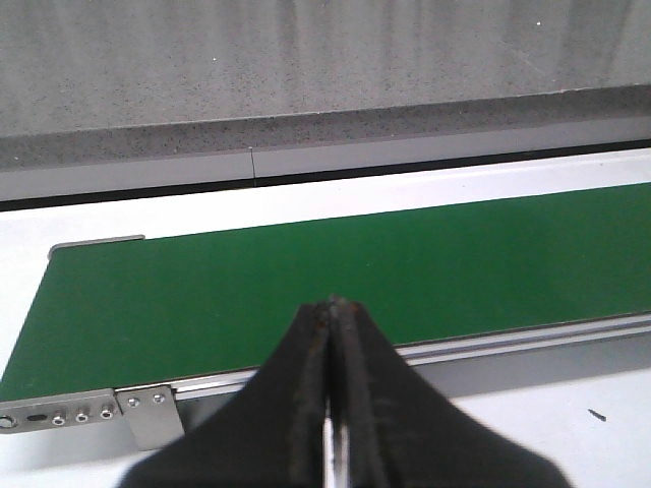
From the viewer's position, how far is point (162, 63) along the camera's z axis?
26.99 inches

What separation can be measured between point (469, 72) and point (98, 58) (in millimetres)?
507

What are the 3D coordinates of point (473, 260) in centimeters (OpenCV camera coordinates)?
(11.9, 3.2, 40.5)

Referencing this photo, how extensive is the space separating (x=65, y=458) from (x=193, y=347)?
0.123m

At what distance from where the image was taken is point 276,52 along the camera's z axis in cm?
71.4

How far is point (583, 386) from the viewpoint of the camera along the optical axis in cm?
38.9

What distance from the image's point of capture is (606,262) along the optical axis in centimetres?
39.7

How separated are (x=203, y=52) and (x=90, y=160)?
248mm

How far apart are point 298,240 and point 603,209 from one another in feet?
0.902

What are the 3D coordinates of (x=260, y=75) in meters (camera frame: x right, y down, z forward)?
(-0.085, -0.189, 0.649)

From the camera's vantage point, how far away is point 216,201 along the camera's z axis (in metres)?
0.596

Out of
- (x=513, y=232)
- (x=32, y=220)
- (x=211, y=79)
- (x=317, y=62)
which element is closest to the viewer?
(x=513, y=232)

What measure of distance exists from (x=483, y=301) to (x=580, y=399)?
0.354ft

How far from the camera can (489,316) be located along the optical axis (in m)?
0.357

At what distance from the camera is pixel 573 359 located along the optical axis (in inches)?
16.13

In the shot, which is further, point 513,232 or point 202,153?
point 202,153

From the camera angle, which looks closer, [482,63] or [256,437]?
[256,437]

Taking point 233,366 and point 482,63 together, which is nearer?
point 233,366

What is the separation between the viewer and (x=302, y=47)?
0.727m

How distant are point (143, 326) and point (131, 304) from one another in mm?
26

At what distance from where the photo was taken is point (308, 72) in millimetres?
652

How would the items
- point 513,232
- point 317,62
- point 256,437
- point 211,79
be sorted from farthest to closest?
point 317,62
point 211,79
point 513,232
point 256,437

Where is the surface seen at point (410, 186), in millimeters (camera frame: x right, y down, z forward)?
(103, -43, 611)
